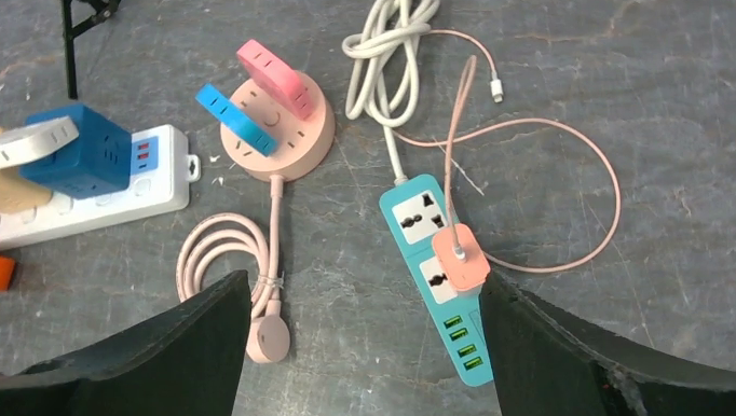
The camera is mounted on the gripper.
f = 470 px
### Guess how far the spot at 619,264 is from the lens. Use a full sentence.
From where the picture was taken, the spot at 619,264 is about 34.3 centimeters away.

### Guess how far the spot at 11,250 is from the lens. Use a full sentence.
From where the picture was taken, the spot at 11,250 is about 47.7 centimeters away.

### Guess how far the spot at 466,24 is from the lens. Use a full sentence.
From where the picture was taken, the spot at 466,24 is about 43.4 centimeters away.

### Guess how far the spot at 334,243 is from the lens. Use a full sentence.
From where the picture was taken, the spot at 334,243 is about 39.9 centimeters away.

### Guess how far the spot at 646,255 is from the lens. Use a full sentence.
From where the picture was taken, the spot at 646,255 is about 34.1 centimeters away.

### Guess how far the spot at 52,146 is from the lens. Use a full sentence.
From where the picture was taken, the spot at 52,146 is about 34.9 centimeters away.

